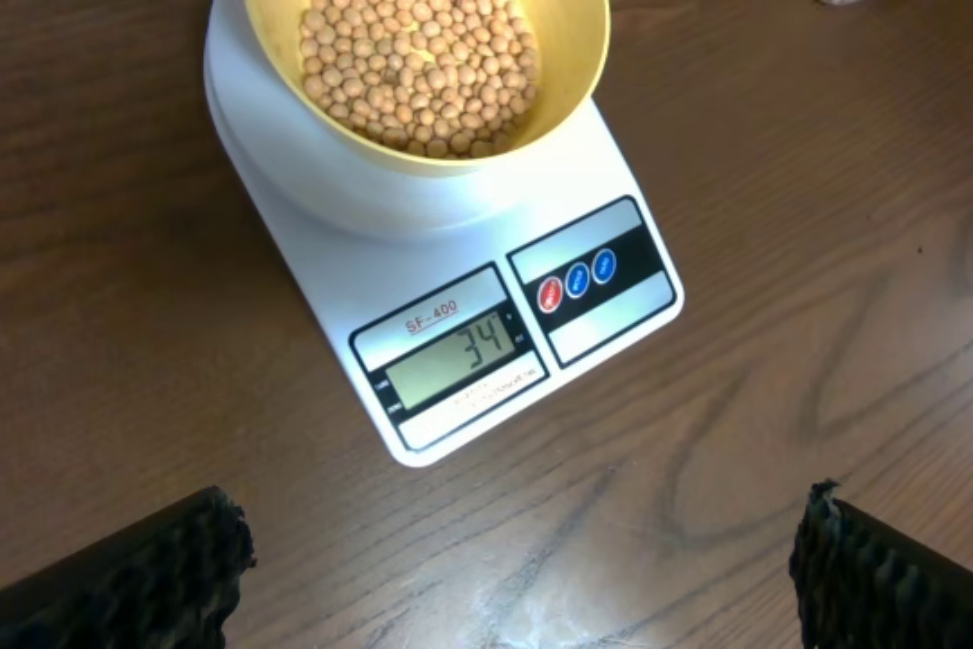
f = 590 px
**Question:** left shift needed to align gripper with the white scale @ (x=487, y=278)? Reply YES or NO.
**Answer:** YES

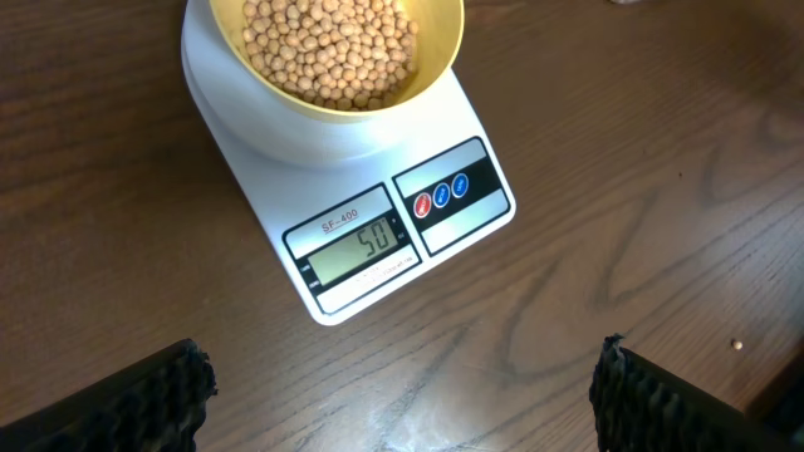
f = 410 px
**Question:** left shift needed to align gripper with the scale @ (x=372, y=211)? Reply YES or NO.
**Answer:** YES

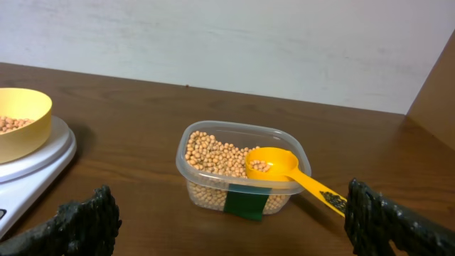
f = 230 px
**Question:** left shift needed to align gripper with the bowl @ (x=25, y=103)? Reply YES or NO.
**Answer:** YES

